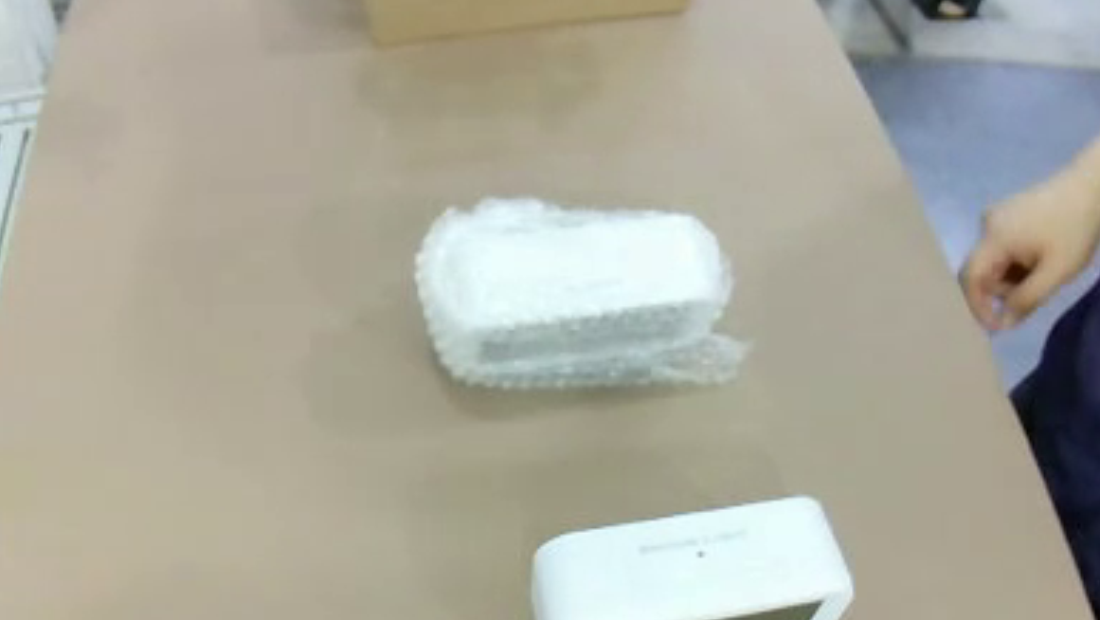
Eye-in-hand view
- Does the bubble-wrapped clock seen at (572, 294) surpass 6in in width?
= Nope
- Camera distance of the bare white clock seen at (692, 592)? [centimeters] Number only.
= 42.3
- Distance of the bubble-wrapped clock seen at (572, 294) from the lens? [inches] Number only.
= 19.5
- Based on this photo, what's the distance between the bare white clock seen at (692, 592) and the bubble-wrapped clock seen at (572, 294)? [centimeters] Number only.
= 16.0
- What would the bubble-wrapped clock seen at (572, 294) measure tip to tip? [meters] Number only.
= 0.154
